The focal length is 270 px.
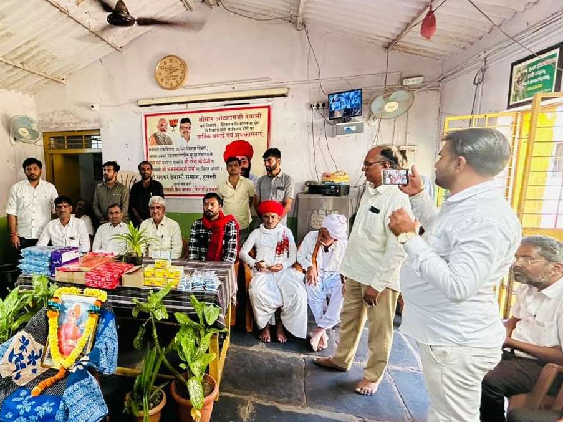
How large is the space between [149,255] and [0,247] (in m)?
3.39

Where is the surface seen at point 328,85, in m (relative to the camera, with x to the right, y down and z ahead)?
(0.66, -1.76, 3.82)

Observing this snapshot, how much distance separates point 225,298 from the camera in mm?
2001

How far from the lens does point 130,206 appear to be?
371cm

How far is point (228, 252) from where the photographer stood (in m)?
2.60

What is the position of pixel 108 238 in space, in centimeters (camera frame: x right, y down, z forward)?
(-188, 30, 303)

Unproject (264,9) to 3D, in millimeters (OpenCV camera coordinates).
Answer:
(-223, -2707, 3696)

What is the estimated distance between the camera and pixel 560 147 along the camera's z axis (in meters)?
2.03

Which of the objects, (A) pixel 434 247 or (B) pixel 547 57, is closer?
(A) pixel 434 247

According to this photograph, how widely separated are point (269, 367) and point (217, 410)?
506 millimetres

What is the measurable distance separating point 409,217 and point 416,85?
3212 millimetres

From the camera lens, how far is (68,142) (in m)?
4.78

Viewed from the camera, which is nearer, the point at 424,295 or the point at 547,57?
the point at 424,295

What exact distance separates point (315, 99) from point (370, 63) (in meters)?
0.85

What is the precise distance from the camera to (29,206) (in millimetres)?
3550

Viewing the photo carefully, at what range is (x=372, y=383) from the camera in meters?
1.89

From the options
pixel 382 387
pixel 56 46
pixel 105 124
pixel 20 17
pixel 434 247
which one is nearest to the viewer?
pixel 434 247

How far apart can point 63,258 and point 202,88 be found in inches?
122

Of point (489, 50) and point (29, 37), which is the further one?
point (29, 37)

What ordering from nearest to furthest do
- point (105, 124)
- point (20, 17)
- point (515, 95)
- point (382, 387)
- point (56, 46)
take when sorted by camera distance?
1. point (382, 387)
2. point (515, 95)
3. point (20, 17)
4. point (56, 46)
5. point (105, 124)

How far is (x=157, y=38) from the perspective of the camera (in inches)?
166

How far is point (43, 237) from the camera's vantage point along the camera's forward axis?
3.11 meters

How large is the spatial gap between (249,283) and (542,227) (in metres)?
2.43
